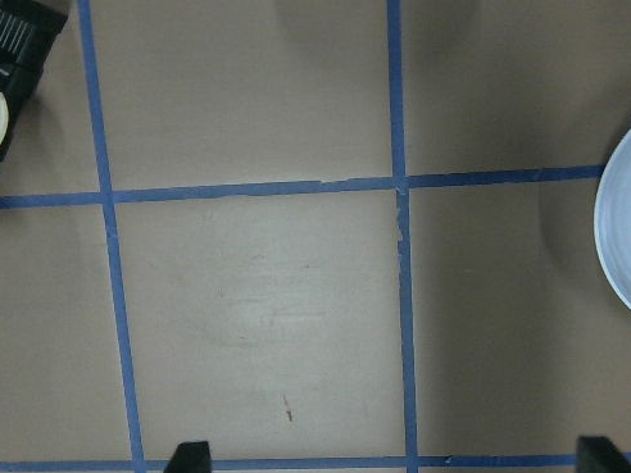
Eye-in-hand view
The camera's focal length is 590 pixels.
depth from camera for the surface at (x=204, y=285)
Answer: Approx. 500 mm.
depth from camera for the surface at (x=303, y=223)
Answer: Approx. 481 mm.
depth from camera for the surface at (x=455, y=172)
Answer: Approx. 459 mm.
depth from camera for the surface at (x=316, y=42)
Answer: Approx. 455 mm.
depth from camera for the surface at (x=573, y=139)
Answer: Approx. 443 mm.
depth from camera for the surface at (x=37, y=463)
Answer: Approx. 549 mm.
